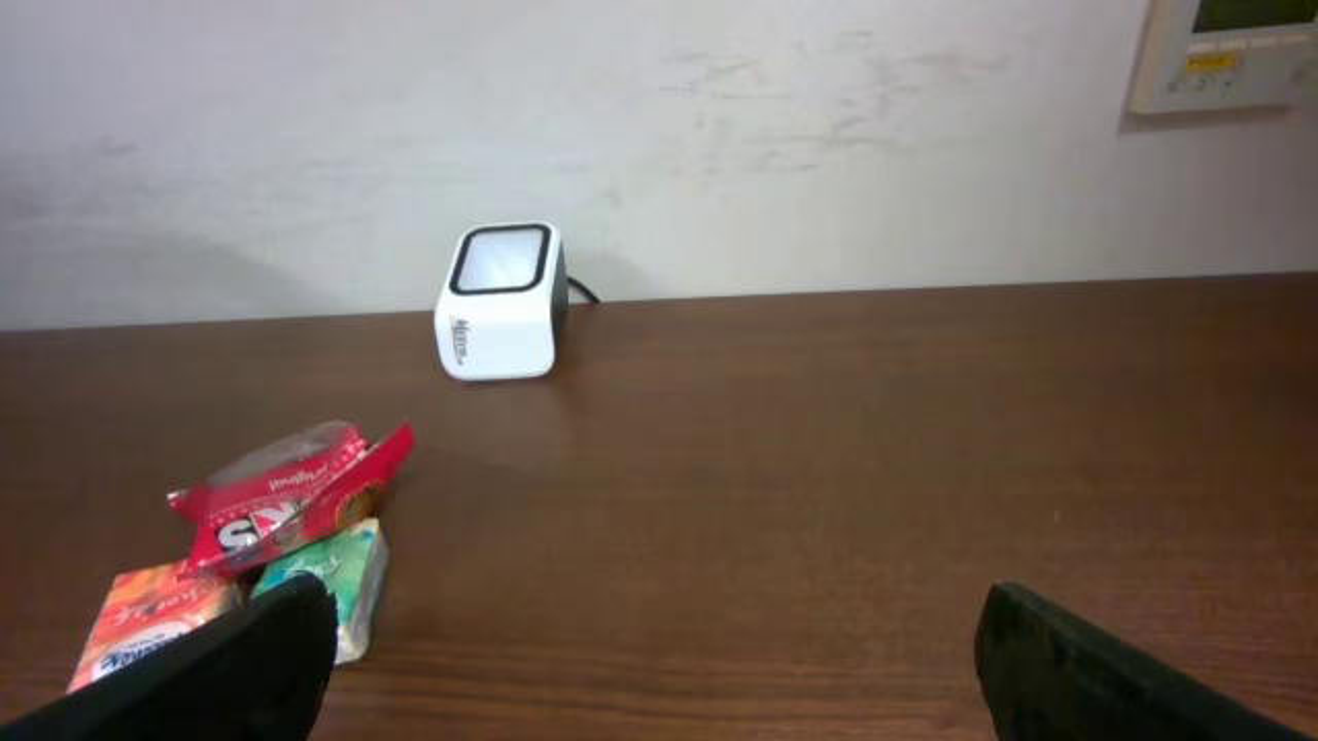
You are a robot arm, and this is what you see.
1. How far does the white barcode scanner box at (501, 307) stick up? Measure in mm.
87
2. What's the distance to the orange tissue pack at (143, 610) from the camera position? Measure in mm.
303
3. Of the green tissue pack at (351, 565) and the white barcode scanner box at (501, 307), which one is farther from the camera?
white barcode scanner box
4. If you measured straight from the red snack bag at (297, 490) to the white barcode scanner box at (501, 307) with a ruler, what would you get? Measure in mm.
201
